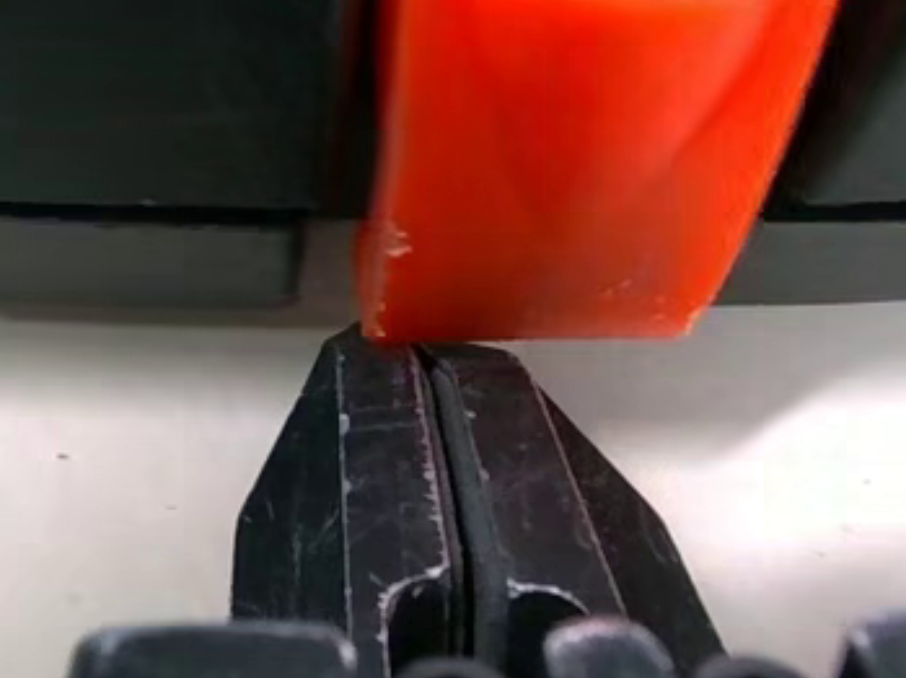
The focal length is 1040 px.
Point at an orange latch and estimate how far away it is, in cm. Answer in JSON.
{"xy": [588, 117], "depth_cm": 6.1}
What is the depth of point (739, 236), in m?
0.070
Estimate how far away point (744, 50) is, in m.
0.059
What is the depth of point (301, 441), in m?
0.073
